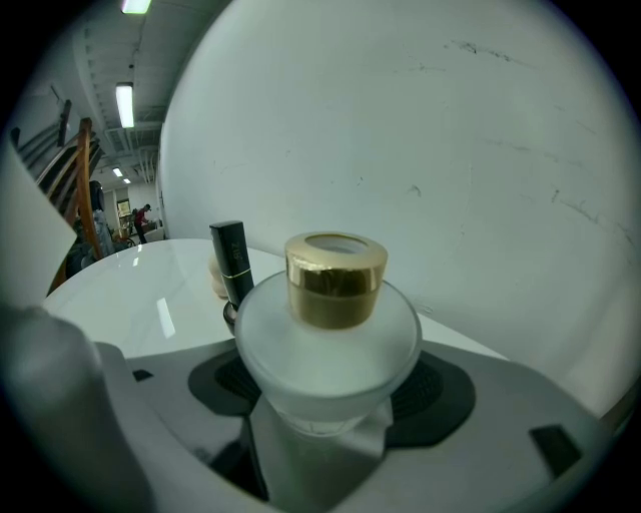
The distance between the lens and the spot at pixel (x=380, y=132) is 13 centimetres.
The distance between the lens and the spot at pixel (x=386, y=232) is 16 centimetres.
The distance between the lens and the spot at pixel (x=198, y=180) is 45 centimetres.
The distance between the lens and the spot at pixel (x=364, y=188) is 16 centimetres.
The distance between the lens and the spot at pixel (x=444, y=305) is 15 centimetres.
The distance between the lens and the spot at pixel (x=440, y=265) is 14 centimetres.
